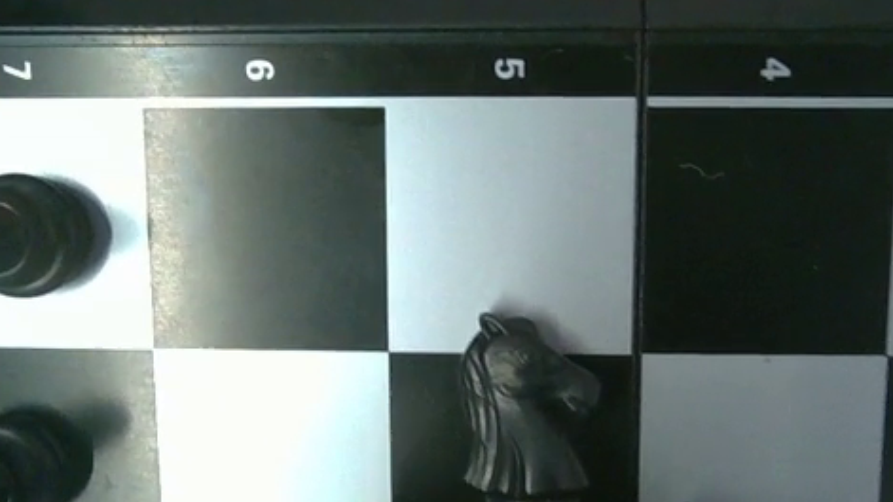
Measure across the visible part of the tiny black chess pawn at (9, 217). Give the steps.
Real size ≈ 1.5 cm
Edges: (9, 175), (9, 296)
Size in pixels = 296 - 175 = 121 px
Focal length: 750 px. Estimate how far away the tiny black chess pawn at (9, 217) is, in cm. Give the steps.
Depth = focal length × real size / size in pixels = 750 × 1.5 / 121 = 9.3 cm
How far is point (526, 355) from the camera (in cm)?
9.0
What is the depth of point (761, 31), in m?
0.09
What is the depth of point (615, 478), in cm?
9.8
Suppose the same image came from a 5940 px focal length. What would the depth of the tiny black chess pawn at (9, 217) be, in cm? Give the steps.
Depth = focal length × real size / size in pixels = 5940 × 1.5 / 121 = 73.6 cm
